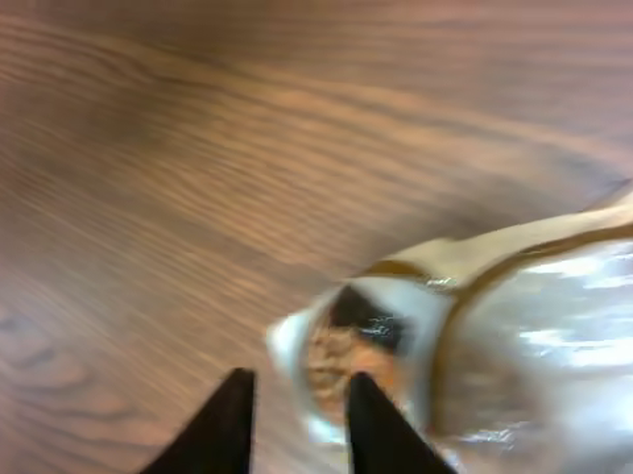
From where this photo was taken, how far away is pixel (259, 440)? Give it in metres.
0.166 metres
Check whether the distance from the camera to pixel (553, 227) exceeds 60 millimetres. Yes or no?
yes
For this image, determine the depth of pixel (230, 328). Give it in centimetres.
17.4 centimetres
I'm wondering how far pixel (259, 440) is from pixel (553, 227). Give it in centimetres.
13.0 centimetres
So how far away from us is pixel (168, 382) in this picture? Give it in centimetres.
18.4 centimetres
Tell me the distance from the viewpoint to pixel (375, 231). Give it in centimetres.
15.5 centimetres
